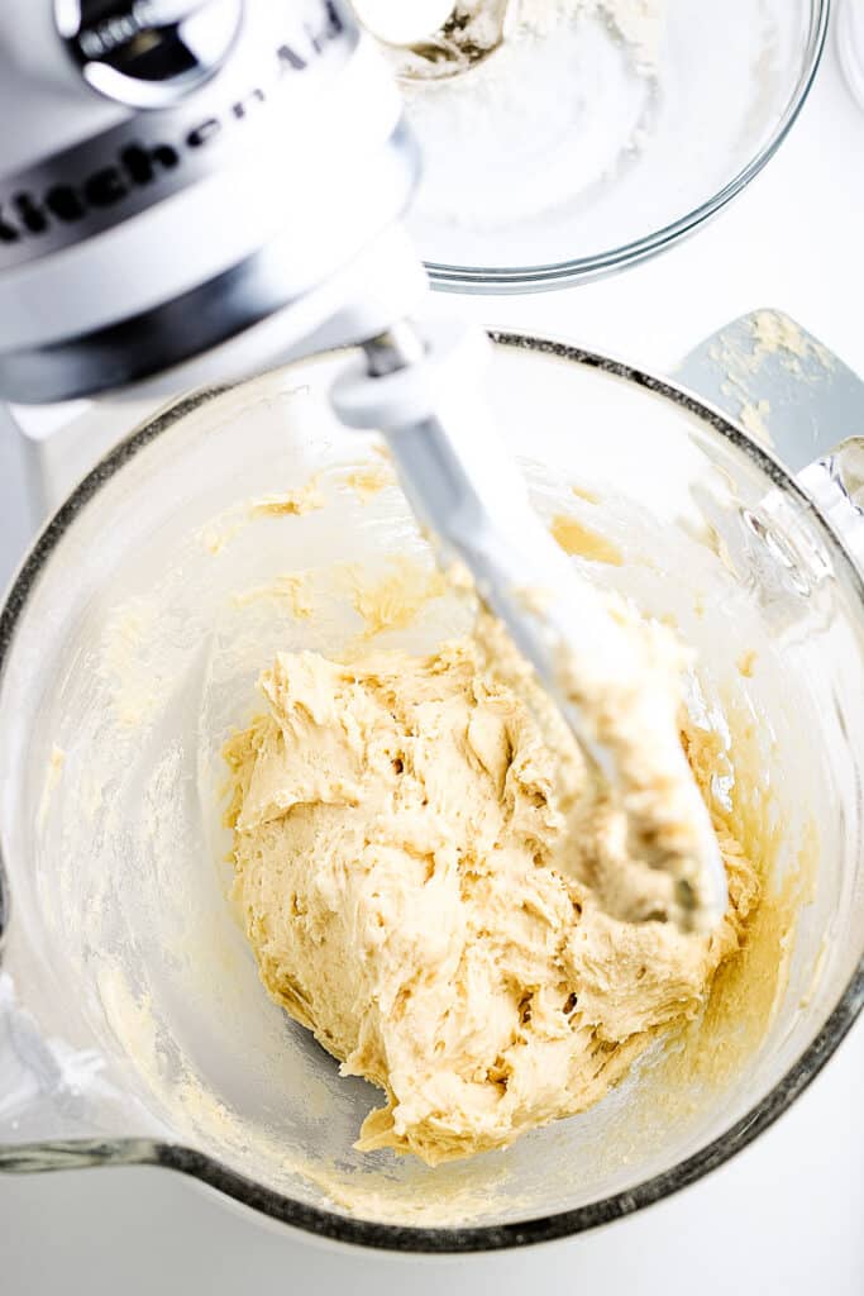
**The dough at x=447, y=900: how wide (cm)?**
15.0

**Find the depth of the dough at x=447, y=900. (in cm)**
50.4

